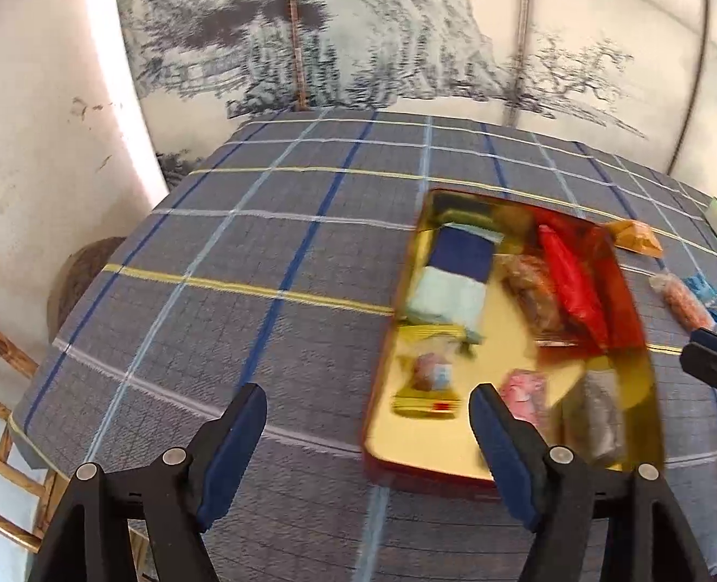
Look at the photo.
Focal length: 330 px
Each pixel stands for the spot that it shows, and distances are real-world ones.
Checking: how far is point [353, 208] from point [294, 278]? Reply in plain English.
Going straight from point [353, 208] to point [294, 278] covers 11.6cm.
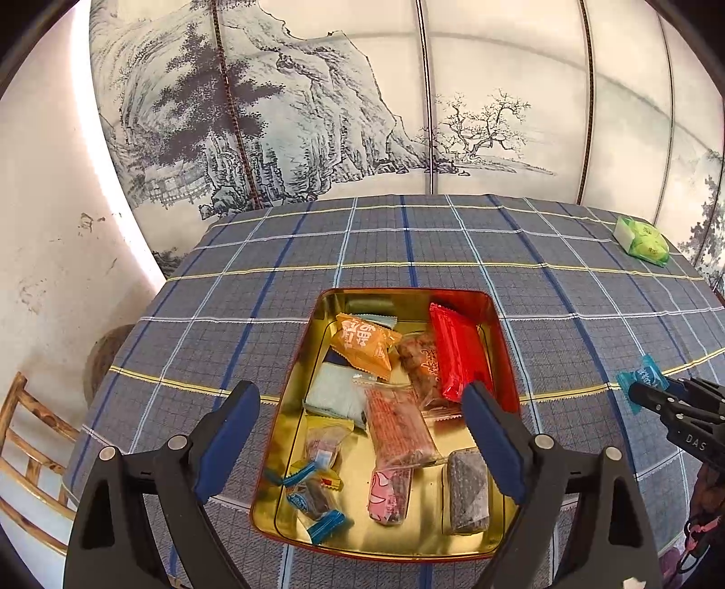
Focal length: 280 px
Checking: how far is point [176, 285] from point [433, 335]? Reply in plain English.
Going straight from point [176, 285] to point [433, 335] covers 44.9cm.
